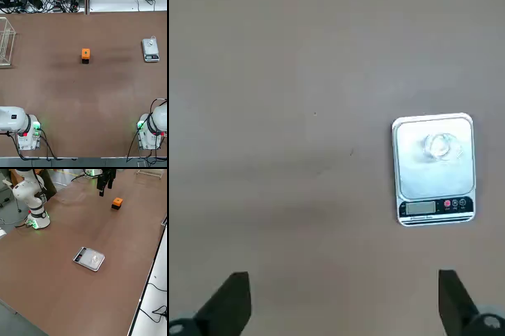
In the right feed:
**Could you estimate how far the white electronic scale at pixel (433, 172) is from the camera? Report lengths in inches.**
22.8

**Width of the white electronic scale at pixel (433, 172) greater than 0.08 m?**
Yes

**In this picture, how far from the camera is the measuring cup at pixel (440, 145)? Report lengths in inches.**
22.4

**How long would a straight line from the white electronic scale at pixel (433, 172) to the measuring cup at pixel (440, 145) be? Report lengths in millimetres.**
48

